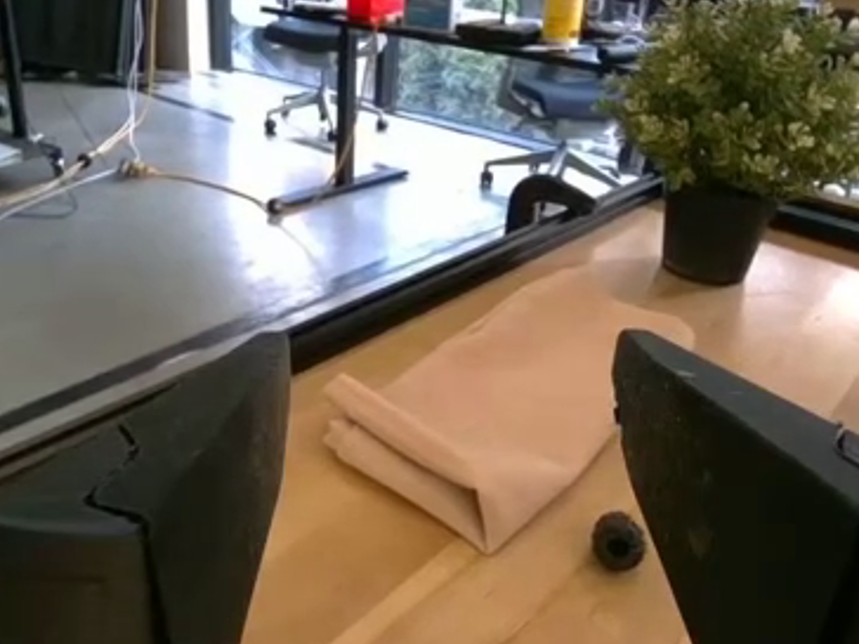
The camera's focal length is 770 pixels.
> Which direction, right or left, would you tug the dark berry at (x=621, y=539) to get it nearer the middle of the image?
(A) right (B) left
B
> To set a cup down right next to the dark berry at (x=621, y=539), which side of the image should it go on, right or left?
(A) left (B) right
B
